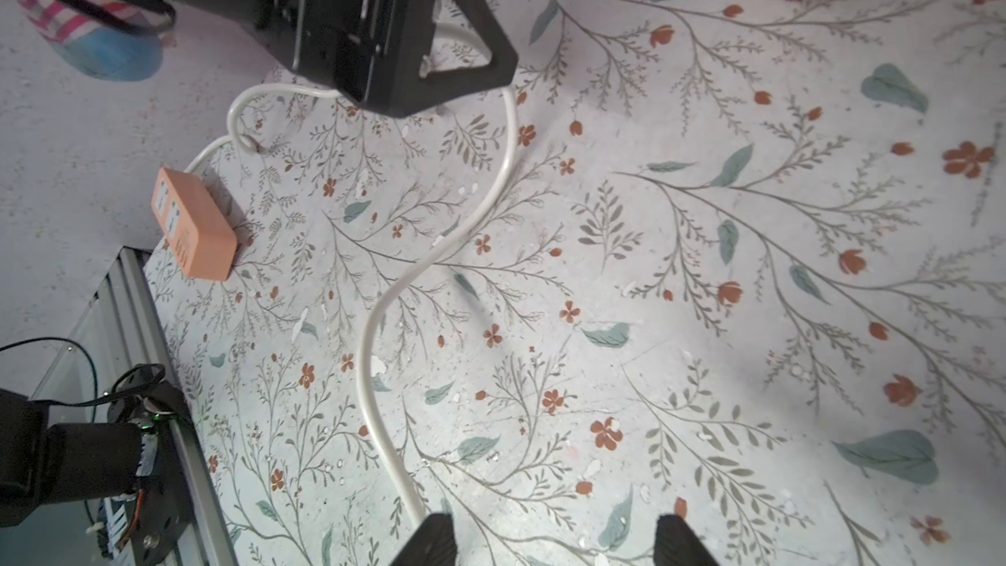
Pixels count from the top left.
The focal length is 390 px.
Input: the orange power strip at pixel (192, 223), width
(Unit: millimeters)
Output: 64
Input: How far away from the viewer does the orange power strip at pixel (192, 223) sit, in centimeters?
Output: 39.1
